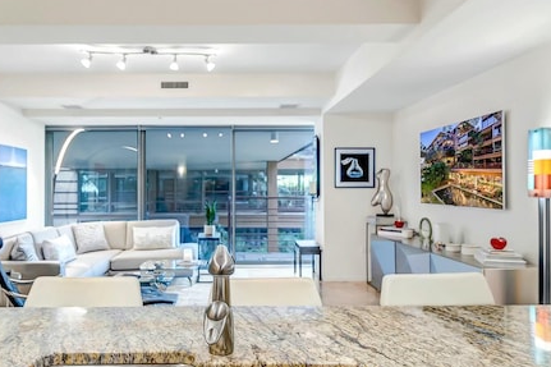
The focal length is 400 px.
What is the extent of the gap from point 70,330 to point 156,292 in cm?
338

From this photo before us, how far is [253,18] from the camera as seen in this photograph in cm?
268

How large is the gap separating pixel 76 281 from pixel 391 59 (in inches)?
109

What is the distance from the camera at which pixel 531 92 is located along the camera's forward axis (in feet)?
10.5

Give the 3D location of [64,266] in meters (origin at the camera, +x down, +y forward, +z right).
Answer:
(0.92, 4.18, -2.34)

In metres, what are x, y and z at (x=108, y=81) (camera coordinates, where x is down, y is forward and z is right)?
(-1.24, 4.66, -2.04)

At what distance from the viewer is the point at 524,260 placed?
3.17m

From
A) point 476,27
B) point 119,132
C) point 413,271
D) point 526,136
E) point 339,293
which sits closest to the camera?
point 476,27

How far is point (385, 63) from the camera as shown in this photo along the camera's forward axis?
3.37 m

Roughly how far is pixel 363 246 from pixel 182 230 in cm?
285

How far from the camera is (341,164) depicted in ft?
18.3

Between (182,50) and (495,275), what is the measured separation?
330cm

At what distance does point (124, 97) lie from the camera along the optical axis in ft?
15.4

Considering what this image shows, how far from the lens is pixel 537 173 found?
278 cm

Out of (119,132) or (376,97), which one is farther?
(119,132)

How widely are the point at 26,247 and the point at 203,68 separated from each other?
2.80 m

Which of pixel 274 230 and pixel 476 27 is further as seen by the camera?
pixel 274 230

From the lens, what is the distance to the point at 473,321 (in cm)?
134

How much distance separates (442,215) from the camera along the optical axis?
444cm

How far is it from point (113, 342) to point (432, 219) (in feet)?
13.7

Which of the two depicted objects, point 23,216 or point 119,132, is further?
point 119,132

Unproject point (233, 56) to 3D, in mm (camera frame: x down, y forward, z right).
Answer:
(-1322, 4168, -456)

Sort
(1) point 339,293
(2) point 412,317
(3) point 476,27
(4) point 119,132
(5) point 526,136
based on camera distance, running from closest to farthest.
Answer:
(2) point 412,317, (3) point 476,27, (5) point 526,136, (1) point 339,293, (4) point 119,132
